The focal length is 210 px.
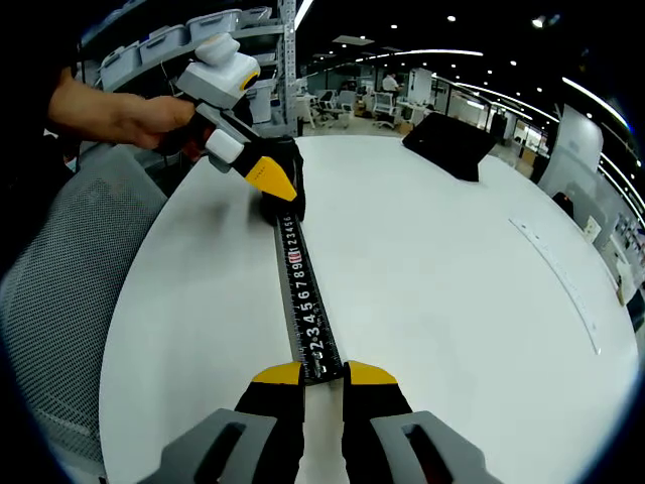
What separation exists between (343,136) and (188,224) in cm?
46.2

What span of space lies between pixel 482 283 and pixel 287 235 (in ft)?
0.67

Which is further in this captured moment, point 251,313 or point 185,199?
point 185,199

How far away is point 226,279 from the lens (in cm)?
17.5

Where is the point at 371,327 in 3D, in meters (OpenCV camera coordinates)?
(0.034, 0.052, 0.149)

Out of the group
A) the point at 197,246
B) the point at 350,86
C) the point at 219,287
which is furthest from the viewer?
the point at 350,86

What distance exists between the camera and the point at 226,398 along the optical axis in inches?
4.15

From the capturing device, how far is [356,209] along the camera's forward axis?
0.26 meters

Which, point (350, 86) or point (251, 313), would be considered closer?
point (251, 313)

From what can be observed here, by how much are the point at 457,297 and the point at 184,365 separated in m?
0.23

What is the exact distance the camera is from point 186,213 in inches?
10.18

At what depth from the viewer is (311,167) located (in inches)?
13.54

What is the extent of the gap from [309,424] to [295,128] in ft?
3.38

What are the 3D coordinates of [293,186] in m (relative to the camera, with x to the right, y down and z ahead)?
(-0.032, -0.071, 0.205)

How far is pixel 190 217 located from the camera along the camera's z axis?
0.820 feet

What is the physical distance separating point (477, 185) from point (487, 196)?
4.7 cm

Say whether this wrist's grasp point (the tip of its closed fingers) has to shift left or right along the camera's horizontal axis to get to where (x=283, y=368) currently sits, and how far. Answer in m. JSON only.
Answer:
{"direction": "left", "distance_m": 0.024}

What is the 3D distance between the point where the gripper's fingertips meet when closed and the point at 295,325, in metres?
0.03

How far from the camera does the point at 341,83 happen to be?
3846mm

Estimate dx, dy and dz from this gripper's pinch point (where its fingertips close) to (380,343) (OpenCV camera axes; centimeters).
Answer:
(3.5, 0.0, 1.4)

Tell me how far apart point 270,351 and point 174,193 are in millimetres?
356

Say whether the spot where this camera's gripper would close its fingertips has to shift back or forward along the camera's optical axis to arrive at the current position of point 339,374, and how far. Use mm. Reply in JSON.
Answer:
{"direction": "back", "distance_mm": 22}

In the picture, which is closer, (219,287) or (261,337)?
(261,337)

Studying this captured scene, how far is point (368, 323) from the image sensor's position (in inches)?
5.96

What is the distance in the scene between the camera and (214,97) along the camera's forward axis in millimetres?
144

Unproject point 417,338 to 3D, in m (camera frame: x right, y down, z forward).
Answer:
(0.069, 0.061, 0.141)

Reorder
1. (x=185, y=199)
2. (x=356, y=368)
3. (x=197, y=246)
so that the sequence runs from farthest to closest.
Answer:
(x=185, y=199)
(x=197, y=246)
(x=356, y=368)
